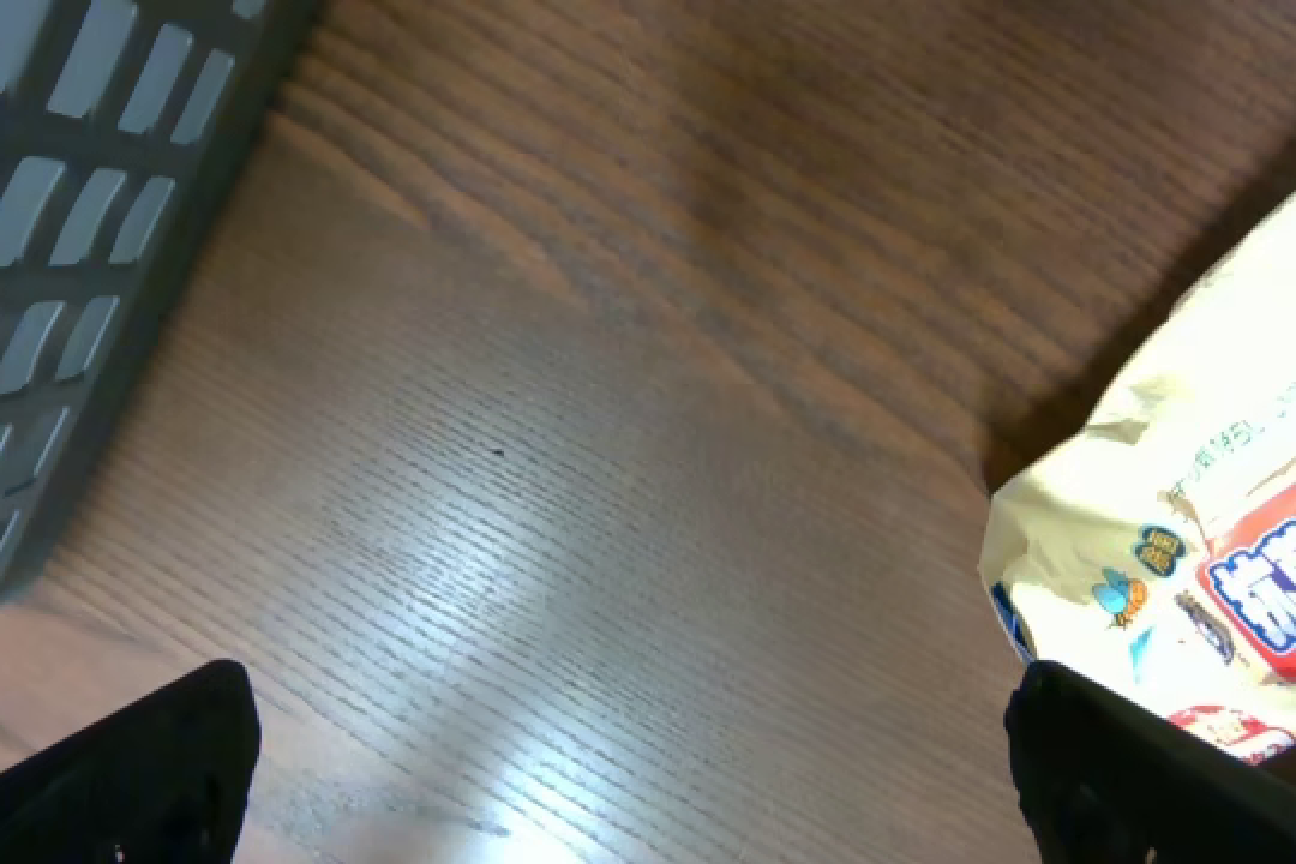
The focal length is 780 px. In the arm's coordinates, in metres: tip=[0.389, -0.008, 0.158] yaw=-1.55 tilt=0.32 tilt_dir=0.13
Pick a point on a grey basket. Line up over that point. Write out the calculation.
Grey basket: pixel (56, 116)
Where the gripper would land: (640, 467)
Error right in the picture: about -0.115 m
Error up in the picture: about 0.087 m
Picture right, in the arm's axes = (cos(yaw), sin(yaw)) = (cos(-1.55), sin(-1.55)) = (0.021, -1.000)
Picture up, in the arm's axes = (-sin(yaw), cos(yaw)) = (1.000, 0.021)
Move = error right * picture right + error up * picture up = -0.115 * (0.021, -1.000) + 0.087 * (1.000, 0.021) = (0.085, 0.117) m
New position = tip + move = (0.389, -0.008) + (0.085, 0.117) = (0.474, 0.109) m
Distance to move = sqrt(0.085^2 + 0.117^2) = 0.145 m
Lined up to begin with (within 0.02 m)? 0.145 >= 0.02, so no
